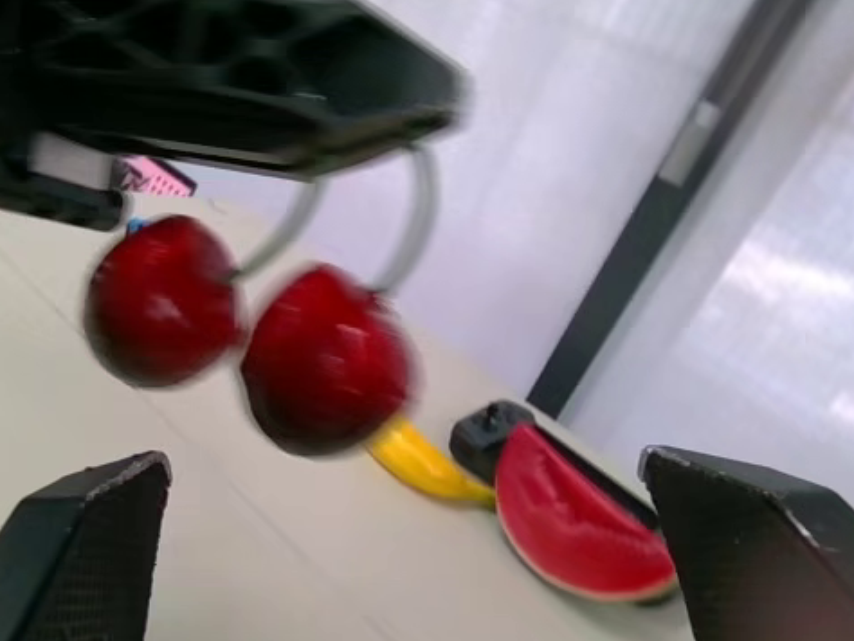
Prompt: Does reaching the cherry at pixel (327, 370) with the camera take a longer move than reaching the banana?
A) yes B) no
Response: B) no

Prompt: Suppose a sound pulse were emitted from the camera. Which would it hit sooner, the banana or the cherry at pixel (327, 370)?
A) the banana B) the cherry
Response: B) the cherry

